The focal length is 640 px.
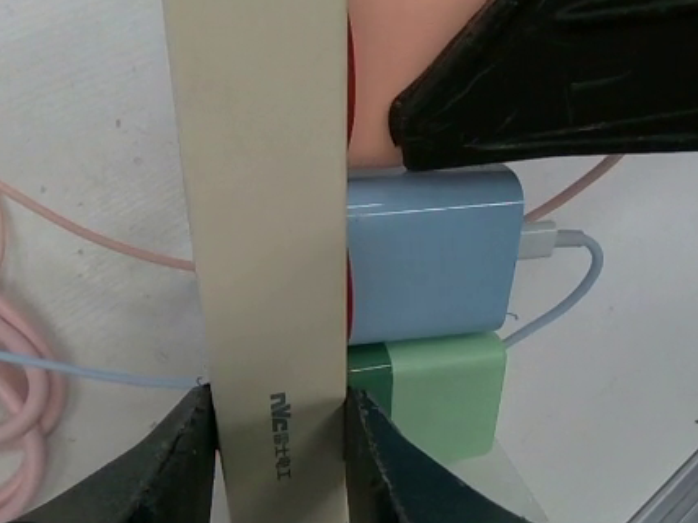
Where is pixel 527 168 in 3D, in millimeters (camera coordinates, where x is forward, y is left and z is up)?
(355, -98, 51)

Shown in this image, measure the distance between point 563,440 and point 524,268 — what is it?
9.3 centimetres

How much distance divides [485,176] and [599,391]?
0.243 metres

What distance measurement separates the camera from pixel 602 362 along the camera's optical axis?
1.152 ft

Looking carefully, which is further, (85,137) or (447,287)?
(85,137)

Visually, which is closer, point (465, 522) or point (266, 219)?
point (465, 522)

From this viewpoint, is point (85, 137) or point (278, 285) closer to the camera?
point (278, 285)

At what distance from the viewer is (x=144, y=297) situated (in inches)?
10.72

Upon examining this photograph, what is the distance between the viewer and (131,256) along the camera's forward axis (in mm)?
274

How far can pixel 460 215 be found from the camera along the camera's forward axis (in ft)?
0.468

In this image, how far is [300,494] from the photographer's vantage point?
0.466 ft

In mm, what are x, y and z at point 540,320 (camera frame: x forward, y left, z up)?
(340, -101, -31)

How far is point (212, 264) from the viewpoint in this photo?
11.4 cm

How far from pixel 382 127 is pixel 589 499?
0.282 meters

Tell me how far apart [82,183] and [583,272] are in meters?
0.263

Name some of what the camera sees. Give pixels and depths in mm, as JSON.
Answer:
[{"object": "cream power strip", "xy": [253, 140], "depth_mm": 105}]

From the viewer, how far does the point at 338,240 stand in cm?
11.8

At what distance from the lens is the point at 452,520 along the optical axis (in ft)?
0.245
